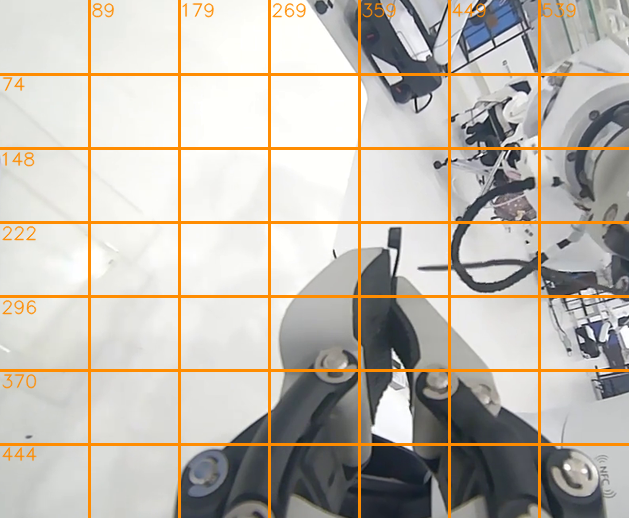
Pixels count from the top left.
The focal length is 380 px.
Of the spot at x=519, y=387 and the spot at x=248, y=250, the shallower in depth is the spot at x=248, y=250.
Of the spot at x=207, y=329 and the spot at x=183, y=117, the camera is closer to the spot at x=207, y=329.
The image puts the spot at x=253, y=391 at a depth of 289 mm.
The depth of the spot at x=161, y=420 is 235 mm.
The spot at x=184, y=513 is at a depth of 72 mm.
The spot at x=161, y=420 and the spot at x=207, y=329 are 66 mm apart.
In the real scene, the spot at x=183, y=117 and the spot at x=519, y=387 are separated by 3251 mm, point to point.
